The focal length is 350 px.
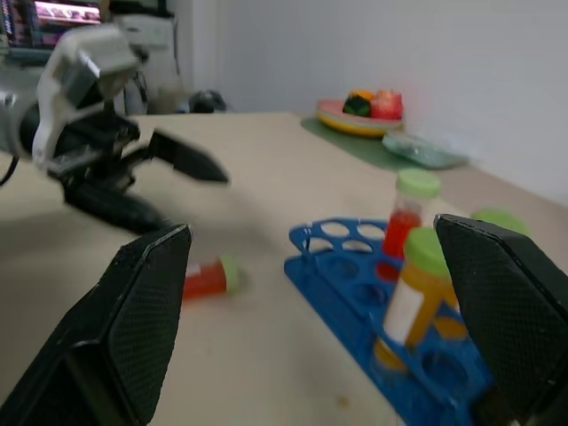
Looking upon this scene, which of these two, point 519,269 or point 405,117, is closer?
point 519,269

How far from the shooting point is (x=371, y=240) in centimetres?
32.9

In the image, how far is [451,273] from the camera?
0.094m

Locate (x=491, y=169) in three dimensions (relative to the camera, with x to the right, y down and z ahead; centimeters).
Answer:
(39.9, -8.0, 65.3)

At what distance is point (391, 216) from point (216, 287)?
162 mm

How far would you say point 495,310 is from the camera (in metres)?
0.073

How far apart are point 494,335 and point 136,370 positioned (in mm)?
73

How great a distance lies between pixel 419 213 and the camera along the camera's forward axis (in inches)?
11.13

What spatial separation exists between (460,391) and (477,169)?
1.881 feet

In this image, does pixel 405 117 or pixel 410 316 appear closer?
pixel 410 316

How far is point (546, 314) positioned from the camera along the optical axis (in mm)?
60

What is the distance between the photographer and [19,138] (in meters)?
0.244

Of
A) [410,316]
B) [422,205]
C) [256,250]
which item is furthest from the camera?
[256,250]

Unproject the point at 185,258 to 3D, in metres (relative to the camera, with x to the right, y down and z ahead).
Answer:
(-0.025, 0.013, 0.094)

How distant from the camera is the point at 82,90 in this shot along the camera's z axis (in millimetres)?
211

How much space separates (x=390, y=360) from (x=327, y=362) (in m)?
0.049

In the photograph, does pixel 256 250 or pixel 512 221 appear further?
pixel 256 250

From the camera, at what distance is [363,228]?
36.7 centimetres

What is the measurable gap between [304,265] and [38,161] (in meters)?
0.216

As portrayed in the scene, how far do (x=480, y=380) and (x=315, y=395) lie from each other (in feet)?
0.340

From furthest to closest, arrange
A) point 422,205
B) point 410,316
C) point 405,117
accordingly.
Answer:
point 405,117
point 422,205
point 410,316

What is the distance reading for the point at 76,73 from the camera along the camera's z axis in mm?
203

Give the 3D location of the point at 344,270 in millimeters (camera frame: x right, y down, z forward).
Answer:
(55, 49, 294)
